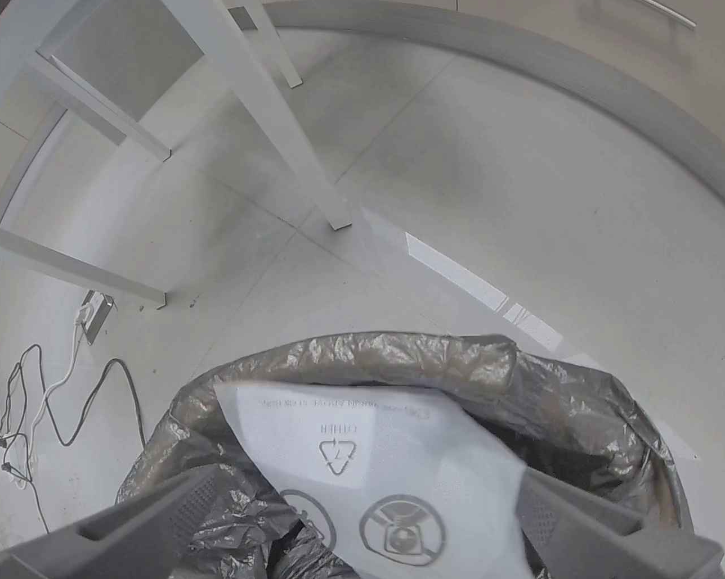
From where this photo was taken, how far away is the point at [444, 221]? A rough figure will do. Don't use digits.
thirty-six centimetres
I'm trying to tell which is farther from the camera, the point at [322, 236] or the point at [434, 322].
the point at [322, 236]
Estimate how far from the lens the point at [446, 123] is. A rough figure will do. Don't use digits.
forty-one centimetres
